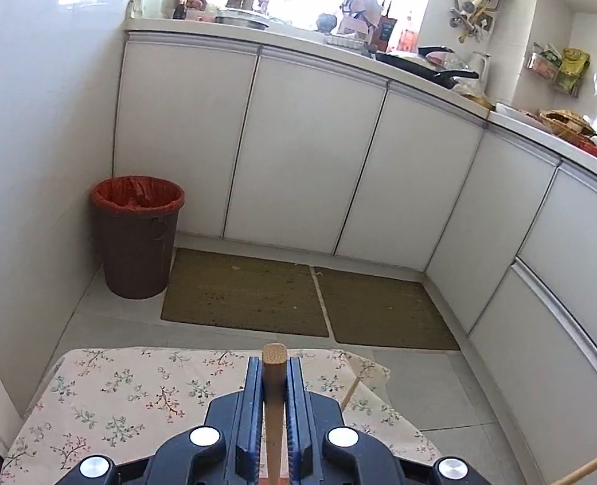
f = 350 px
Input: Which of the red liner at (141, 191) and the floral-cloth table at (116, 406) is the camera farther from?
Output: red liner
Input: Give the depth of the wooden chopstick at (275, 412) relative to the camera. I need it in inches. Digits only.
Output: 4.5
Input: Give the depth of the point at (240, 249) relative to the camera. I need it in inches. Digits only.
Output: 49.5
